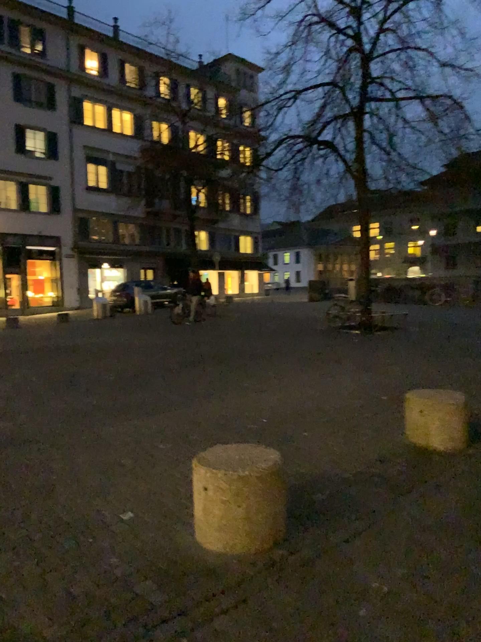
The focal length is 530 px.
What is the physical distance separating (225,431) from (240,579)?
2242 mm

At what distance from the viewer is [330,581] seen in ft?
7.72

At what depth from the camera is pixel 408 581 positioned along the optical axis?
235 cm

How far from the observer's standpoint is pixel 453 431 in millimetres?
4285

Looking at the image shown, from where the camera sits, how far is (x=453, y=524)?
2.93 m

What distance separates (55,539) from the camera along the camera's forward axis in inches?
109

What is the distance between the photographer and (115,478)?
360 centimetres

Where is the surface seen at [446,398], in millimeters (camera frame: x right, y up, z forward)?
(1690, -693, 4352)

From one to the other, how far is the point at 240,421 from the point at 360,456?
49.5 inches

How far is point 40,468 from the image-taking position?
3801 millimetres

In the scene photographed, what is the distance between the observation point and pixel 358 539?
9.02 feet

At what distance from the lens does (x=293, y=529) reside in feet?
9.41

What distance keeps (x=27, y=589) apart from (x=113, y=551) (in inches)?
17.1

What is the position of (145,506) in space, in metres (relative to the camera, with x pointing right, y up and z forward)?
(-0.56, -1.14, 3.16)

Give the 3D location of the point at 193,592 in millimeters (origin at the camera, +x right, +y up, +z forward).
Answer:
(-200, -1190, 2279)
